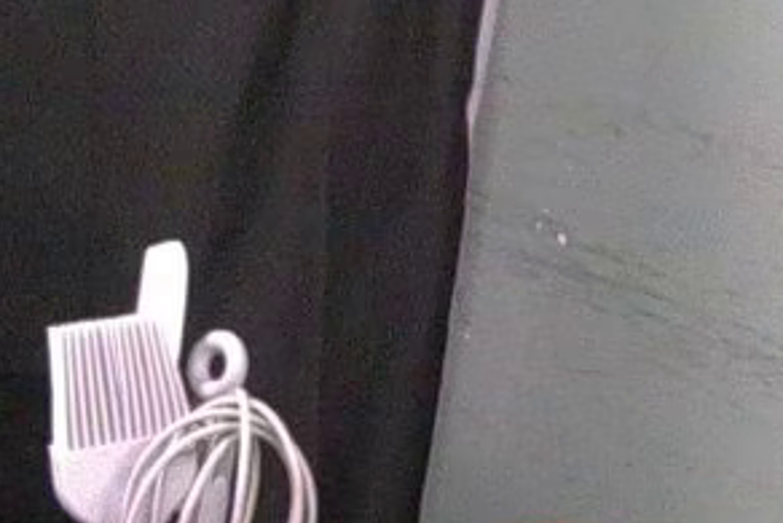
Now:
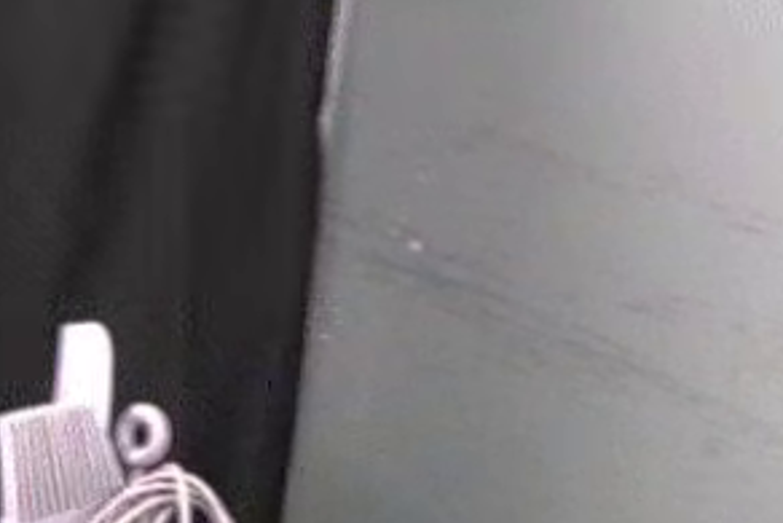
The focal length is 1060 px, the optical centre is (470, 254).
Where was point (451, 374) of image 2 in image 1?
[599, 376]
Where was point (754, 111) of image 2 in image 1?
out of view
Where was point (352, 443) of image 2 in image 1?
[494, 449]
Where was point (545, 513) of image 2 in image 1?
out of view
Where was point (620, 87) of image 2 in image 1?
out of view
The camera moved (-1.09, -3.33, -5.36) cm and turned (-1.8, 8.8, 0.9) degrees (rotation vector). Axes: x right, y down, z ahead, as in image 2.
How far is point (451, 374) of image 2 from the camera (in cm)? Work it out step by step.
Same point in image 1: (599, 376)
Lens distortion: small
With the camera's turn undone = (599, 376) rotated by (1.8, -8.8, -0.9) degrees = (437, 341)
Disparity in y = 341 - 374 = -33 px
Pixels from centre = 341 - 254 = 87 px
Depth = (focal length · move down - pixels from centre · move ahead) / disparity = (1060 · (-3.33) - 87 · (-5.36)) / (-33) = (-3529.8 - (-466.32)) / (-33) = -3063.48 / (-33) = 92.8 cm
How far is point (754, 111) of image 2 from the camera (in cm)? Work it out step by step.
Same point in image 1: out of view, so can't triangulate
Depth ≈ 76.0 cm
